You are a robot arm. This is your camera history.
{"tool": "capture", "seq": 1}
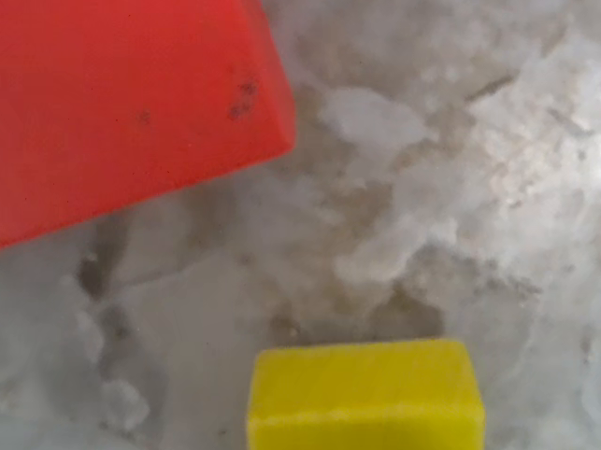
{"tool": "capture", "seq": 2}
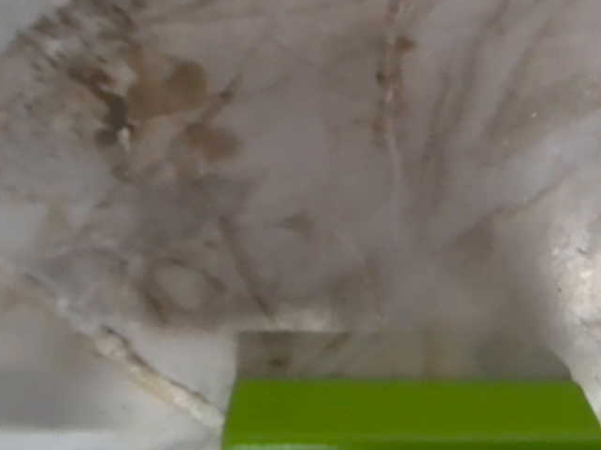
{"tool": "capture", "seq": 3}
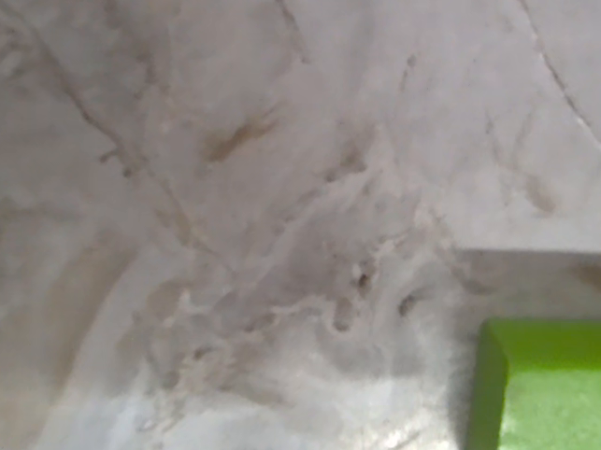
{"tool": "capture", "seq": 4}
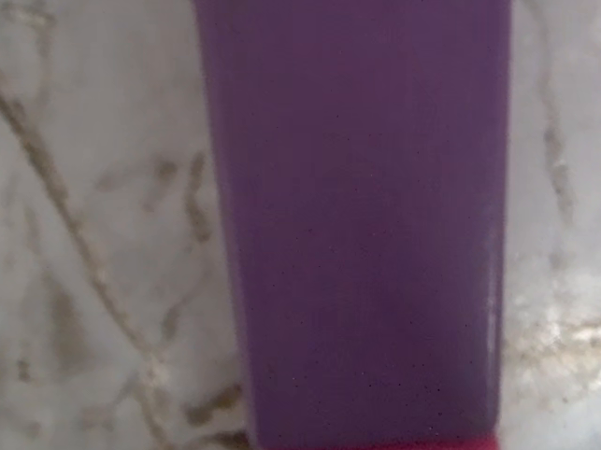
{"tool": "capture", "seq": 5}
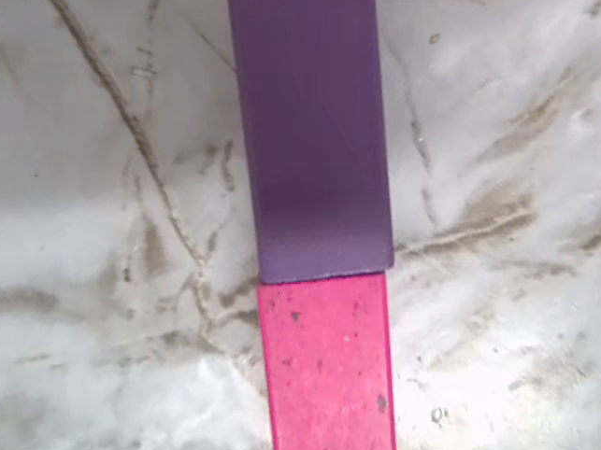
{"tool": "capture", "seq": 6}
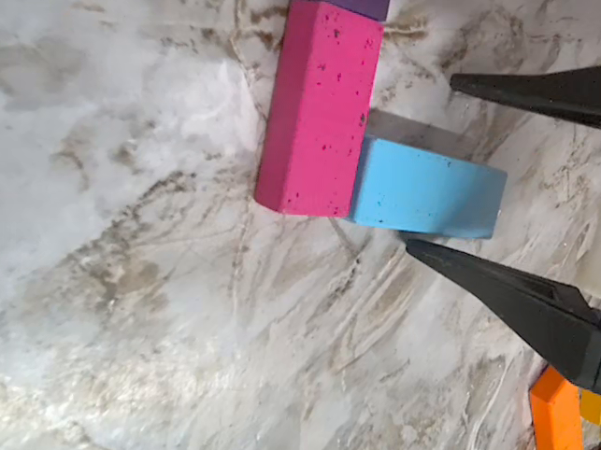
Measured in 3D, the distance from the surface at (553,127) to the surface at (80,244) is 9.1 inches.
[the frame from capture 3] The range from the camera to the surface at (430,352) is 4.3 inches.
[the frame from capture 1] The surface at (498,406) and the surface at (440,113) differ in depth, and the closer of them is the surface at (440,113).
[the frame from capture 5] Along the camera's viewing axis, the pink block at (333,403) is 5.8 inches out.
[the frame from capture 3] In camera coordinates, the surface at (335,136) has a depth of 3.9 inches.
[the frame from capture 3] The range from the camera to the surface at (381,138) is 3.9 inches.
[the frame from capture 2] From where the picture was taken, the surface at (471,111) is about 3.6 inches away.
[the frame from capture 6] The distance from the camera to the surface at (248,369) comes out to 8.6 inches.
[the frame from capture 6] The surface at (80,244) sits 6.7 inches from the camera.
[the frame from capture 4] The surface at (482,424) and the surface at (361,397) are 0.6 inches apart.
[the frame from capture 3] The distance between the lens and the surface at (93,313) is 4.3 inches.
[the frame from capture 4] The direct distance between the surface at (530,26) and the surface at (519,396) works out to 1.9 inches.
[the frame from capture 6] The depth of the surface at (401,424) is 11.1 inches.
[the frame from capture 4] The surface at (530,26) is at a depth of 2.7 inches.
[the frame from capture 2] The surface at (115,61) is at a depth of 3.6 inches.
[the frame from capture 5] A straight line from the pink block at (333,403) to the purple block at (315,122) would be 2.4 inches long.
